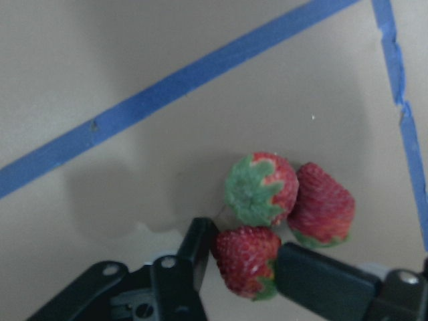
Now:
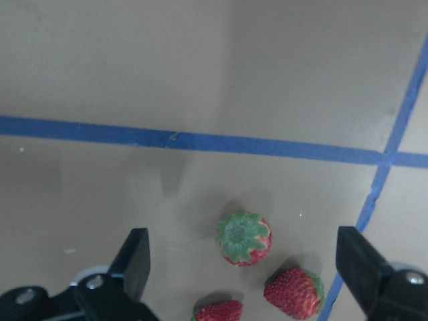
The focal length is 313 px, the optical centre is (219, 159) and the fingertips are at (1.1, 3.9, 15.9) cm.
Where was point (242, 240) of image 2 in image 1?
[252, 198]
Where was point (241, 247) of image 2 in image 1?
[259, 206]
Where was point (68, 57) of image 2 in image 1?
out of view
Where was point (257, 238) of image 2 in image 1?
[264, 183]
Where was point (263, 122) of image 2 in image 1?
[184, 38]
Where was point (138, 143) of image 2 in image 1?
[60, 160]
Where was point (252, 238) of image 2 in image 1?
[259, 188]
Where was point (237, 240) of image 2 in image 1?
[249, 203]
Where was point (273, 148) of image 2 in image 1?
[222, 62]
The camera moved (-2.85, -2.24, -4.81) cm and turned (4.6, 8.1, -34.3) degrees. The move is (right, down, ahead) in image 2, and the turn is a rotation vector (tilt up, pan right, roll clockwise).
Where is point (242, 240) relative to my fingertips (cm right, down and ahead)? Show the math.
Same point in image 1: (252, 198)
Lens distortion: small
Corrected for the turn = (252, 198) rotated by (-4.6, -8.1, 34.3) degrees = (175, 222)
Shift in x = 175 - 242 = -67 px
Pixels from centre = 175 - 219 = -44 px
Depth = (focal length * move right - pixels from centre * move ahead) / shift = (313 * (-2.85) - (-44) * (-4.81)) / (-67) = (-892.05 - 211.64) / (-67) = -1103.69 / (-67) = 16.5 cm
Right of the camera = (x - centre x) * depth / focal length = (242 - 219) * 16.5 / 313 = 1.2 cm
Down from the camera = (y - centre y) * depth / focal length = (240 - 159) * 16.5 / 313 = 4.3 cm
Offset = (right, down, depth) - fingertips = (1.2, 4.3, 16.5) - (1.1, 3.9, 15.9) = (0.1, 0.4, 0.6) cm
Between the fingers? yes
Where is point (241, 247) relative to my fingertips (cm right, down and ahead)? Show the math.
Same point in image 1: (259, 206)
Lens distortion: small
Corrected for the turn = (259, 206) rotated by (-4.6, -8.1, 34.3) degrees = (176, 232)
Shift in x = 176 - 241 = -65 px
Pixels from centre = 176 - 219 = -43 px
Depth = (focal length * move right - pixels from centre * move ahead) / shift = (313 * (-2.85) - (-43) * (-4.81)) / (-65) = (-892.05 - 206.83) / (-65) = -1098.88 / (-65) = 16.9 cm
Right of the camera = (x - centre x) * depth / focal length = (241 - 219) * 16.9 / 313 = 1.2 cm
Down from the camera = (y - centre y) * depth / focal length = (247 - 159) * 16.9 / 313 = 4.8 cm
Offset = (right, down, depth) - fingertips = (1.2, 4.8, 16.9) - (1.1, 3.9, 15.9) = (0.1, 0.9, 1.0) cm
Between the fingers? maybe
